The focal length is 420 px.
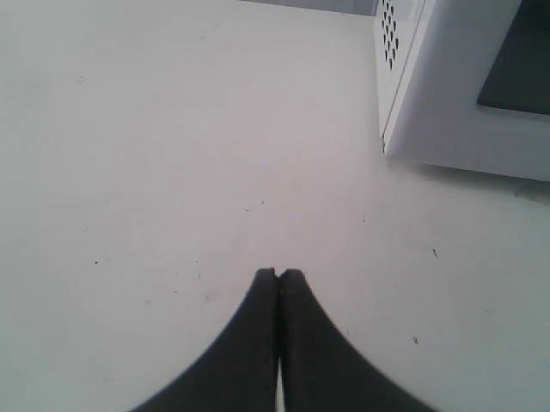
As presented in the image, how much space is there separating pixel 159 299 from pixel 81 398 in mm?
62

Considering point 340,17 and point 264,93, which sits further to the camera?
point 340,17

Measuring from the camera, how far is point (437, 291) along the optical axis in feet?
0.894

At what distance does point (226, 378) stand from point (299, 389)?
0.038 feet

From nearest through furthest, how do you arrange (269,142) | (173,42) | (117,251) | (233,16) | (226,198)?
(117,251) < (226,198) < (269,142) < (173,42) < (233,16)

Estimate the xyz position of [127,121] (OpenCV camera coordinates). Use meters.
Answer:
(-0.133, -0.060, 0.386)

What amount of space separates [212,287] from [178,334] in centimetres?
3.5

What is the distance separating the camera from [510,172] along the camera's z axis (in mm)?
331

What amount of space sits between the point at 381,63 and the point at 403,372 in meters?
0.297

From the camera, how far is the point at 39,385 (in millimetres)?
207

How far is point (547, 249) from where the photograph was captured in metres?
0.311

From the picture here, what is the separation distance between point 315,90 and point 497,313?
0.928ft

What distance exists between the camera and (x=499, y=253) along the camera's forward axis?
0.303m

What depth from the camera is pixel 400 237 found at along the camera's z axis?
30.6 cm

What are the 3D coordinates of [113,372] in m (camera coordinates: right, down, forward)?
(-0.080, 0.093, 0.216)

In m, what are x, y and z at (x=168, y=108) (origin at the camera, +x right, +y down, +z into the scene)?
(-0.101, -0.076, 0.409)

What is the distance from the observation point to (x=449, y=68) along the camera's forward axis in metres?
0.278

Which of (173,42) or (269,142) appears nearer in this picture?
(269,142)

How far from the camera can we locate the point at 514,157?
1.051 ft

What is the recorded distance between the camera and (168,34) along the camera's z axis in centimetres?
53.8

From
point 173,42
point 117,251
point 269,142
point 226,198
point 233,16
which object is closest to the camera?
point 117,251

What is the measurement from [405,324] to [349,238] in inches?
2.79

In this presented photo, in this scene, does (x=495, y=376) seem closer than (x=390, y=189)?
Yes
